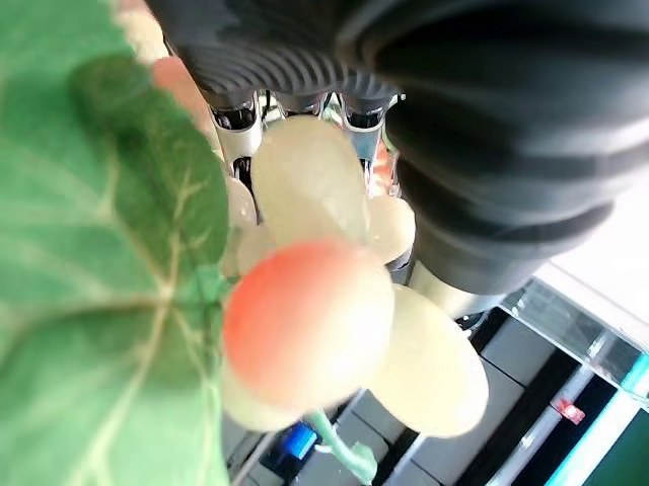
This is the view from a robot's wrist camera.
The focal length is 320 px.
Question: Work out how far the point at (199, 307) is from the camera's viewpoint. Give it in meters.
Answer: Approximately 0.088 meters.

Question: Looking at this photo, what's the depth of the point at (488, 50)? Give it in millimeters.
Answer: Maybe 39 millimeters.

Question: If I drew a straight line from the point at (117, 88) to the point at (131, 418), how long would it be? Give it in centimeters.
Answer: Just about 8.2 centimeters.

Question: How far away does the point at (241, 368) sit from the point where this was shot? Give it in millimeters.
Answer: I'd estimate 76 millimeters.

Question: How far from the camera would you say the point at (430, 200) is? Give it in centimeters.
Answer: I'd estimate 6.4 centimeters.

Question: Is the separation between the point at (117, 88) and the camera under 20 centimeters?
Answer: Yes

